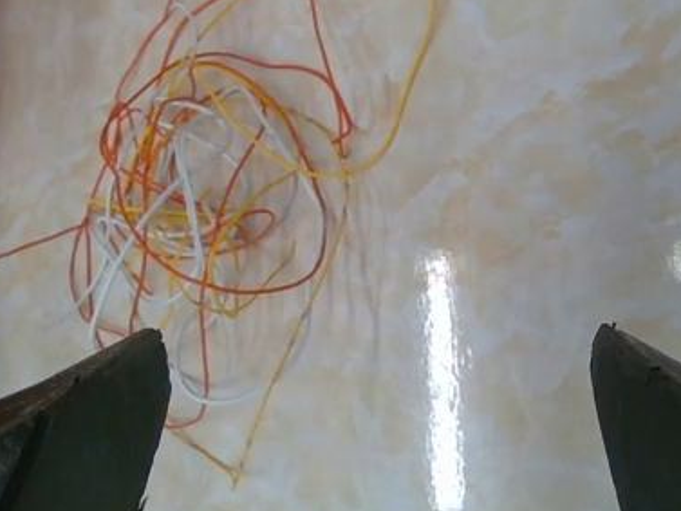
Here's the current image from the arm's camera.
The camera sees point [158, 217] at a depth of 17 inches.
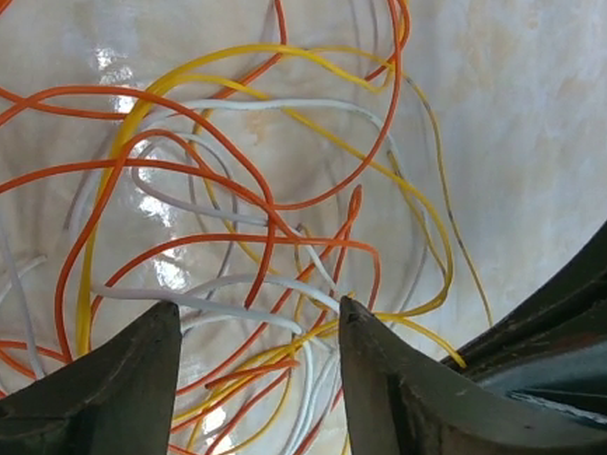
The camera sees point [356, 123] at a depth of 9 inches.
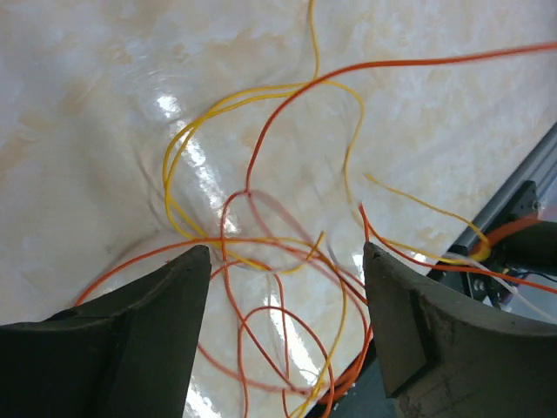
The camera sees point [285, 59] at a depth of 8 inches.
